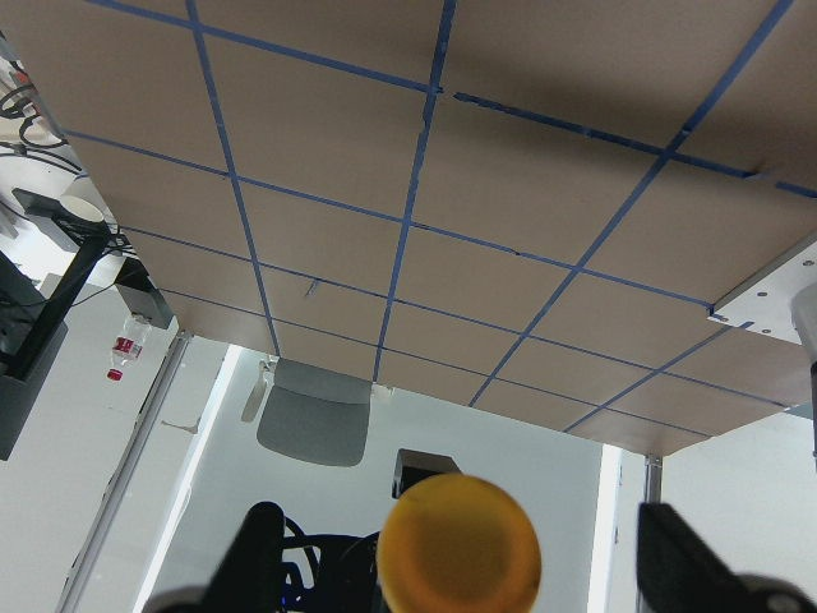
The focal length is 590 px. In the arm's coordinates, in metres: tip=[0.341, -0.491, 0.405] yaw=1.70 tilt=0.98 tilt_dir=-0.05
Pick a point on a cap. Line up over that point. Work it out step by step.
Cap: at (460, 548)
Going straight down, the gripper lands: above the image
Gap right in the image ≈ 0.003 m
Gap up in the image ≈ -0.011 m
Image right, in the arm's axes = (cos(yaw), sin(yaw)) = (cos(1.70), sin(1.70)) = (-0.129, 0.992)
Image up, in the arm's axes = (-sin(yaw), cos(yaw)) = (-0.992, -0.129)
Move = gap right × image right + gap up × image up = 0.003 × (-0.129, 0.992) + (-0.011) × (-0.992, -0.129) = (0.011, 0.004) m
New position = tip + move = (0.341, -0.491) + (0.011, 0.004) = (0.352, -0.487) m
Length of the move = √(0.011² + 0.004²) = 0.012 m
Lined up to begin with (within 0.02 m)? 0.012 < 0.02, so yes
